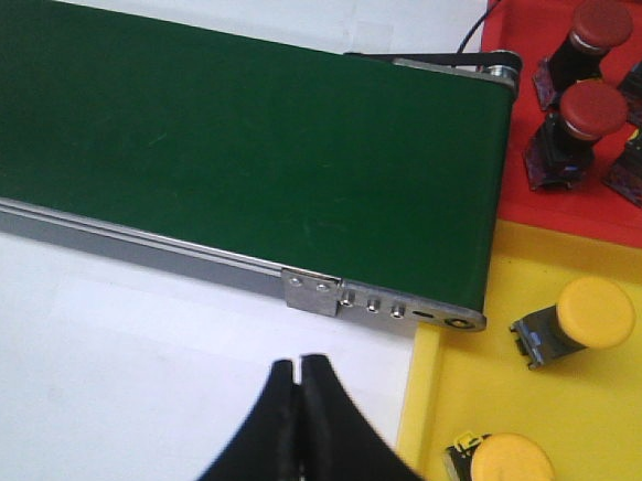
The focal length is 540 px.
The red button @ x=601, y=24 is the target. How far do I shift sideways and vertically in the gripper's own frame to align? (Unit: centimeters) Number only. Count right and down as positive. (+18.9, -8.4)
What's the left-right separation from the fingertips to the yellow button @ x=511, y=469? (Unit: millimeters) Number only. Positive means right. +96
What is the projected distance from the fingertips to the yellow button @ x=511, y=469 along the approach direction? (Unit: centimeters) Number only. 10.5
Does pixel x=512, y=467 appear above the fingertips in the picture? no
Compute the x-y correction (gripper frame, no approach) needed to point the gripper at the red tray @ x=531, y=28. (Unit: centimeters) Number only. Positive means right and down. (+18.5, -8.5)
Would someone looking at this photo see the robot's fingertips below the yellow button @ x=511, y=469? no
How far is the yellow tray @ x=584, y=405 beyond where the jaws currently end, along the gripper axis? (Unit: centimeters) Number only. 18.3
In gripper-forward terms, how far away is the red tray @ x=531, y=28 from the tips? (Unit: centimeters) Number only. 38.2
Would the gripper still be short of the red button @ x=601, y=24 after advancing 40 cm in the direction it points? no
